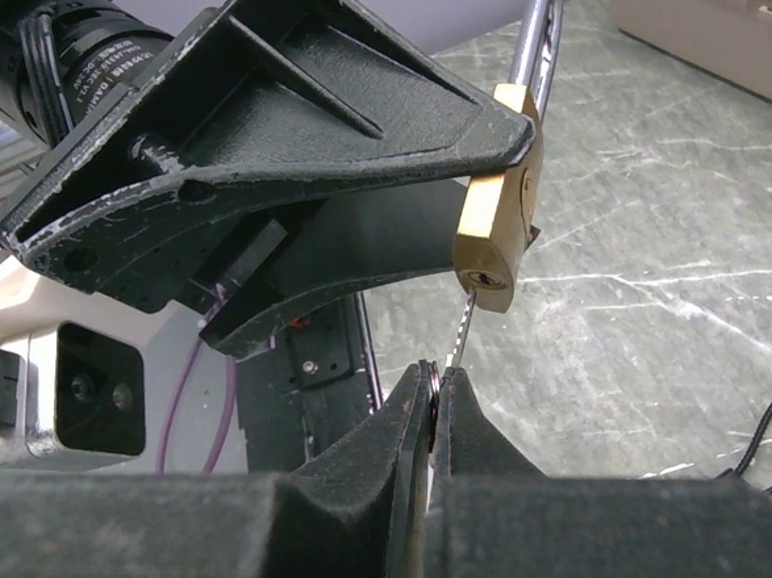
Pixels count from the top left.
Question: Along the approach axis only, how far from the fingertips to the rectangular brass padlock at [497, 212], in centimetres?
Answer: 2.4

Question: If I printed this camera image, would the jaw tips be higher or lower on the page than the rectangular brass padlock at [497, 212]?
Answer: lower

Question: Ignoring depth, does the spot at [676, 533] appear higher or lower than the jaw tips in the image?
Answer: lower

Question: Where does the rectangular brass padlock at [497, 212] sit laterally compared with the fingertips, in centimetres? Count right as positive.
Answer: 1.5

